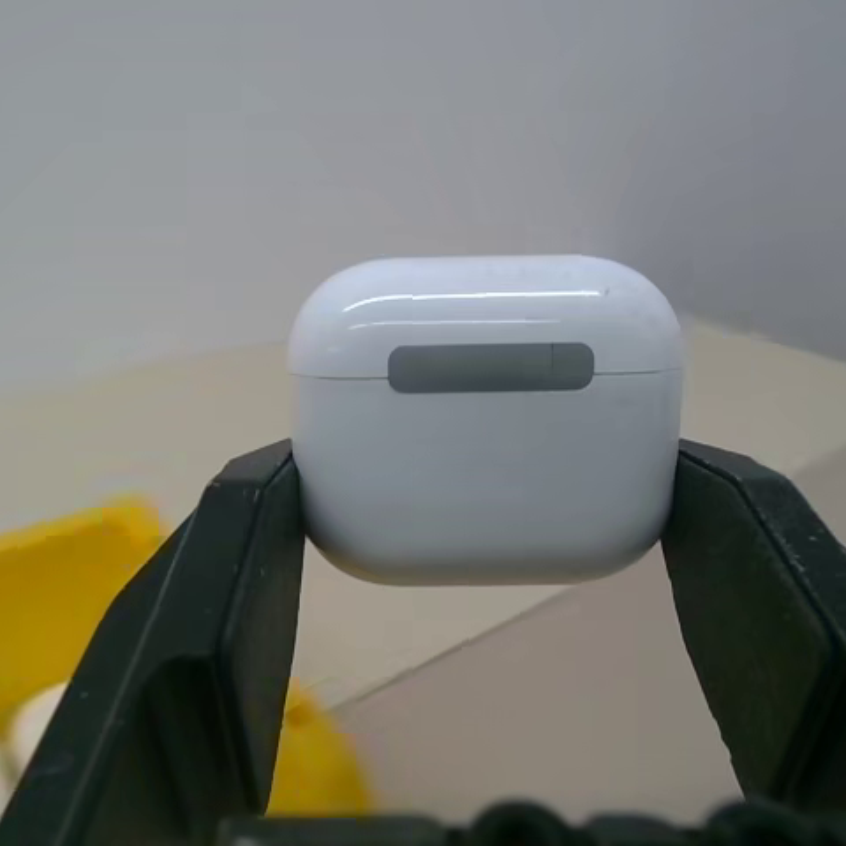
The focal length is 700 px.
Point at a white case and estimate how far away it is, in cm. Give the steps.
Location: (485, 436)
Edges: (295, 419), (677, 419)
Span in the image = 677 - 295 = 382 px
True span ≈ 4.7 cm
Distance from the camera = focal length · true span / span in the image = 700 · 4.7 / 382 = 8.6 cm
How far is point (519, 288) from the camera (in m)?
0.083
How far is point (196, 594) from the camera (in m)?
0.064
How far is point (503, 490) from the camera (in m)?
0.086
